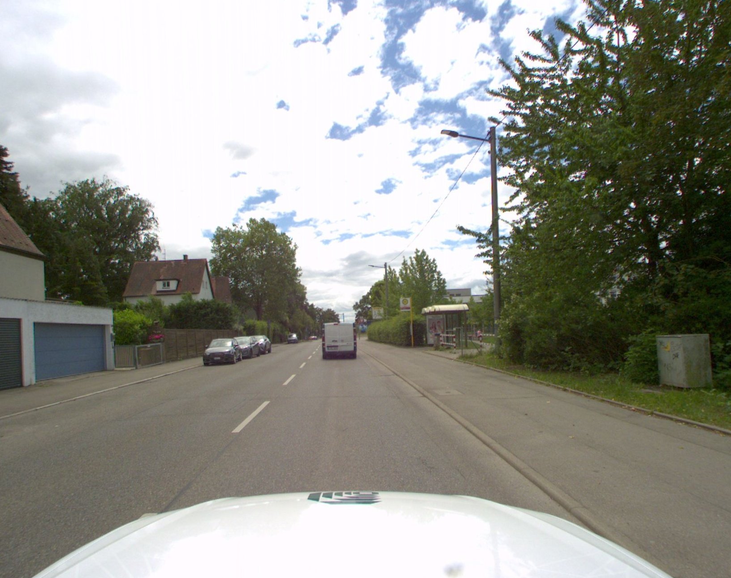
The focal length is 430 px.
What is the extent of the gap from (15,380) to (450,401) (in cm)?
1453

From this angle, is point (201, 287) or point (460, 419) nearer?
point (460, 419)

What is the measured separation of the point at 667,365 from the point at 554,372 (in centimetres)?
320

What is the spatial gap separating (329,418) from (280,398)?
2.75m

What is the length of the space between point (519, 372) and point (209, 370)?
44.6 feet

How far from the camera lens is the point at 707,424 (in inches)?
237

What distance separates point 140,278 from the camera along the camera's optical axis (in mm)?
55008

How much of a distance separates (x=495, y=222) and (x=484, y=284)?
2767 centimetres

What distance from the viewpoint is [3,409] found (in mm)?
9846

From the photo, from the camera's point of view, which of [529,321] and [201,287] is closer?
[529,321]

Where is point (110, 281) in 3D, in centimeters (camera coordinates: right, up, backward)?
(-3688, 99, -6068)

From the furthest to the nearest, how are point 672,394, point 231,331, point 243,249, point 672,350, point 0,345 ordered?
1. point 243,249
2. point 231,331
3. point 0,345
4. point 672,350
5. point 672,394

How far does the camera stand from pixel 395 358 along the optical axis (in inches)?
834

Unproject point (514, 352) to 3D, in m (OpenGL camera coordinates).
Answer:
(4.90, -2.13, -14.67)

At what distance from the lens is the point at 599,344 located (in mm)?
11691

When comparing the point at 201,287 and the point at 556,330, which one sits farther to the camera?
the point at 201,287

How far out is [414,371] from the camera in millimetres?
14932

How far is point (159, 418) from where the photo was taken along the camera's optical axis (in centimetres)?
789

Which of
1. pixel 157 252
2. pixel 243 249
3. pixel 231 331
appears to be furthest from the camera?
pixel 243 249

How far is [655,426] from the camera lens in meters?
6.17

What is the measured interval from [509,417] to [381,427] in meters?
2.07

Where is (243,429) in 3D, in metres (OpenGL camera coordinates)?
(-1.92, -2.18, -6.53)

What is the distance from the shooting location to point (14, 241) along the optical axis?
81.6 ft
